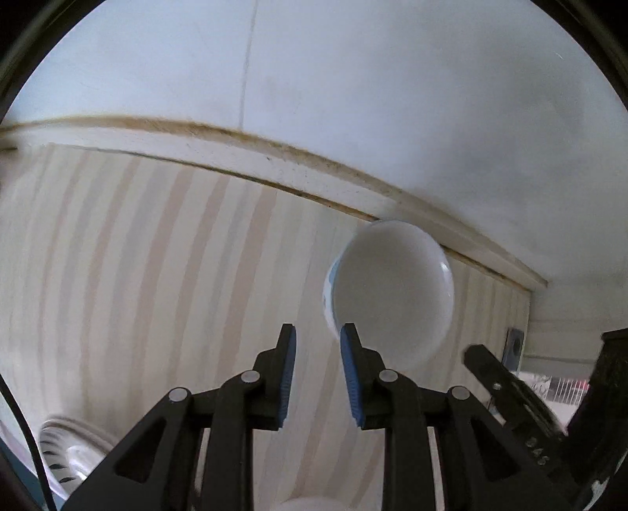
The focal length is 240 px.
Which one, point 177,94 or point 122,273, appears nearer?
point 177,94

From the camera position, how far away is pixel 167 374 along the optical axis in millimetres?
171

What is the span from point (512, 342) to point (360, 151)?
0.427m

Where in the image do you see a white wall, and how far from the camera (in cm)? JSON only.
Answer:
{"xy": [353, 98], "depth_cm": 14.2}

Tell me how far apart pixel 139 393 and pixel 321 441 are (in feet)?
0.628

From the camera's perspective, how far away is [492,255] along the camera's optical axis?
0.294 meters

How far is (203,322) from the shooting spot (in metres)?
0.187

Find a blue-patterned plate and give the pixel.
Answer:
(66, 460)

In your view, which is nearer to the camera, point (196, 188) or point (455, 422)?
point (455, 422)

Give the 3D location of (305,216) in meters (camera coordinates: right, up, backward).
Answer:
(-0.010, 0.047, -0.225)

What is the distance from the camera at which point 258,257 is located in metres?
0.208

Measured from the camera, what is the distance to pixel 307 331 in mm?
215

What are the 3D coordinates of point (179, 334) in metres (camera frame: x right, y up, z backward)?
(-0.119, -0.059, -0.179)

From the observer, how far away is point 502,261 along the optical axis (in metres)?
0.304

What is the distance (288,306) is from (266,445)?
0.485 ft

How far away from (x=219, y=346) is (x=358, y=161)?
211 mm

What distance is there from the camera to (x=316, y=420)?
20.8 centimetres

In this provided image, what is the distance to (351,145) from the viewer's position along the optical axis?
192 mm

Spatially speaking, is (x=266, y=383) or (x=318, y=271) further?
(x=318, y=271)
